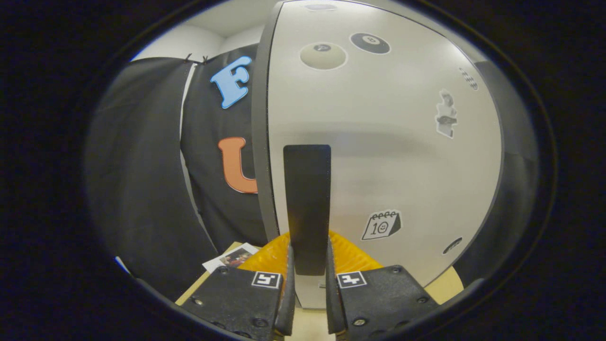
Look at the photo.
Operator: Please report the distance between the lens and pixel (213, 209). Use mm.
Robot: 749 mm
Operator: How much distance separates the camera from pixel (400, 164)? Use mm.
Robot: 142 mm
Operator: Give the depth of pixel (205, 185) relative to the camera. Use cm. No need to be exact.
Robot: 72 cm
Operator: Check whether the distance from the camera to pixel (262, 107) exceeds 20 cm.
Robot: nope
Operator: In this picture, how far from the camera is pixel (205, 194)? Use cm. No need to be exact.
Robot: 73 cm
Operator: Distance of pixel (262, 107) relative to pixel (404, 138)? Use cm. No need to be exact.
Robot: 15 cm
